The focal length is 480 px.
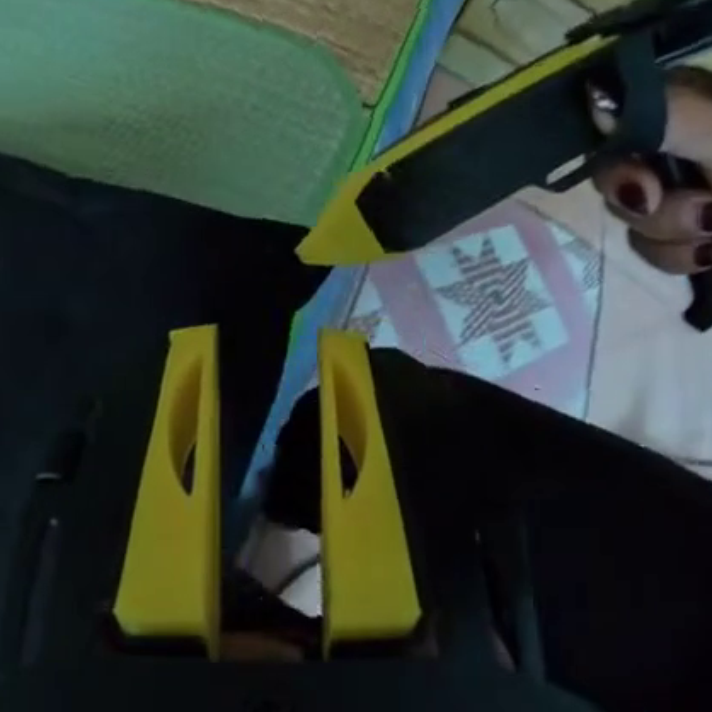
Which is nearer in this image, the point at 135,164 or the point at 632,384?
the point at 135,164

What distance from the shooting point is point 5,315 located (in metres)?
0.271

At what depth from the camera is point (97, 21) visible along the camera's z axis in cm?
37.1

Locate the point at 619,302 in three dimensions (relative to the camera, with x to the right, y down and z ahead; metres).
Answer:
(0.951, -0.183, 1.593)

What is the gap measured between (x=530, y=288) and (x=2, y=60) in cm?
142.5

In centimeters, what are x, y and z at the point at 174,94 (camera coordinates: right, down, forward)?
(-15.7, -23.8, 37.1)

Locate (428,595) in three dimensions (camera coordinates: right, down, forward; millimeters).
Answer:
(12, 36, 68)

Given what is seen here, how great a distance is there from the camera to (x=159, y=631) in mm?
58

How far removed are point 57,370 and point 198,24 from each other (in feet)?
1.261

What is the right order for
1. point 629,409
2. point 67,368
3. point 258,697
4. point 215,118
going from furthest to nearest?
point 629,409
point 215,118
point 67,368
point 258,697

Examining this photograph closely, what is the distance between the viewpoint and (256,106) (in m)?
0.392

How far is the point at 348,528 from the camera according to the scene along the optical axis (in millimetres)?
76

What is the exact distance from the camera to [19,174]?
0.284m

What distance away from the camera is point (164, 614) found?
0.193ft

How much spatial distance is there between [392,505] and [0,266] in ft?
1.101

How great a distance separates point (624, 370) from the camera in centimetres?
151.8

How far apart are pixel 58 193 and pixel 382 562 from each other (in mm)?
346

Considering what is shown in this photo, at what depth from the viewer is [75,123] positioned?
33.3 centimetres

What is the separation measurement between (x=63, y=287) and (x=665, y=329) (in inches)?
77.32

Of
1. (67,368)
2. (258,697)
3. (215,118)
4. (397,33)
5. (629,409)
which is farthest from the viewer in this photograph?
(629,409)

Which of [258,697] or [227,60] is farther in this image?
[227,60]

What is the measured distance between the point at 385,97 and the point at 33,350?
39.8cm

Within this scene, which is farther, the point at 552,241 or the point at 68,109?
the point at 552,241
